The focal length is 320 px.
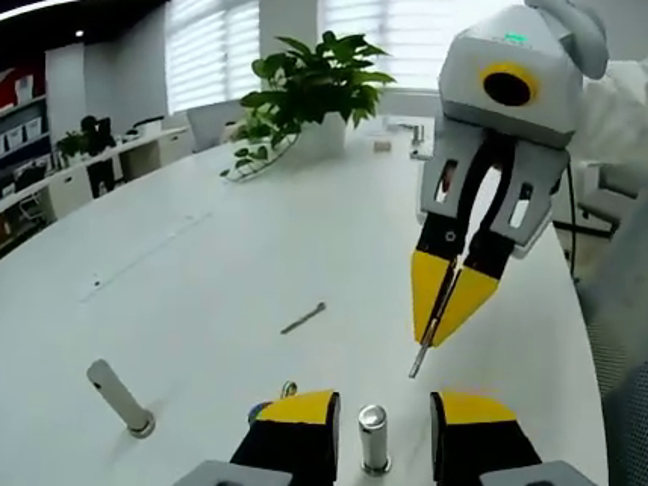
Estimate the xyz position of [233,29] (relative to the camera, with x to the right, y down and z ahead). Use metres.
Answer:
(-1.037, -2.199, 2.731)

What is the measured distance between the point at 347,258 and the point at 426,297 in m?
0.23

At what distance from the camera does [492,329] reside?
24.9cm

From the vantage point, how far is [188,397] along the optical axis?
0.715 feet

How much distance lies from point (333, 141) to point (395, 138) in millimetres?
349

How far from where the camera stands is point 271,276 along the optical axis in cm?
36.4

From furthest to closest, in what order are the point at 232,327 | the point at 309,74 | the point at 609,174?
the point at 609,174
the point at 309,74
the point at 232,327

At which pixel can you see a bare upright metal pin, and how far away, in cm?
(373,436), 13.1 cm

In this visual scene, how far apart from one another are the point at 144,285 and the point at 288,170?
49.6 centimetres

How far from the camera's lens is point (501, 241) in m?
0.14

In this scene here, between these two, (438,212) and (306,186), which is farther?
(306,186)

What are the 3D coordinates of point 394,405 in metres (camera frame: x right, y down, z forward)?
(0.046, 0.113, 0.200)

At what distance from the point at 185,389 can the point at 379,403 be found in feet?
0.51

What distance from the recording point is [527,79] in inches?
4.03

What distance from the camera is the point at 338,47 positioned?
74.0 cm

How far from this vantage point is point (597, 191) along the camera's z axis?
131.5 centimetres

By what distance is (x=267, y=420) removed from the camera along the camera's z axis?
8.6 centimetres

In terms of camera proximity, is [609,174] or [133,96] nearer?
[609,174]
